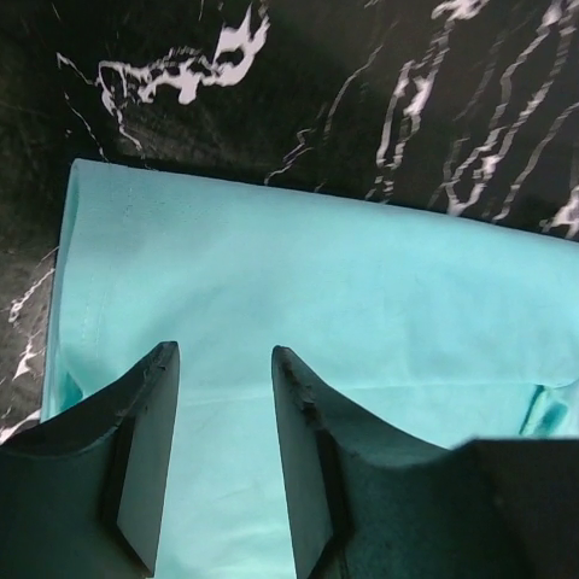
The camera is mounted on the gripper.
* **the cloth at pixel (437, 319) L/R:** right
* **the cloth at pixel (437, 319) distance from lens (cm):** 28.0
